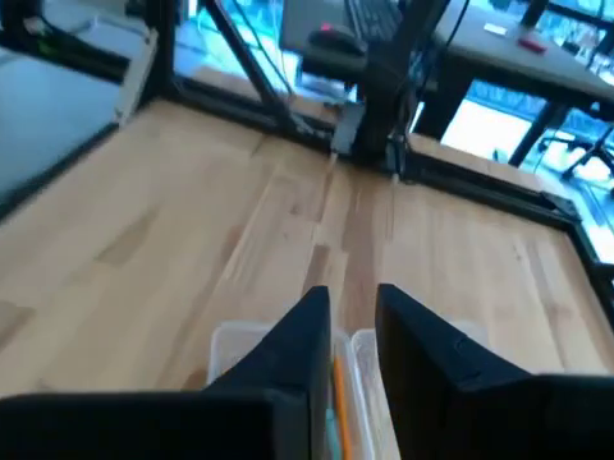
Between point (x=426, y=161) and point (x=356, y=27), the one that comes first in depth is point (x=426, y=161).
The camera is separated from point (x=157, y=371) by thirty-five centimetres.
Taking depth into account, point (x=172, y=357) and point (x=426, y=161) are fifty-five centimetres apart.
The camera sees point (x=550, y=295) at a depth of fifty-six centimetres.
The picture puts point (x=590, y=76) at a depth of one hundred centimetres.
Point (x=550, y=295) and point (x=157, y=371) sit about fifty-one centimetres from each other.
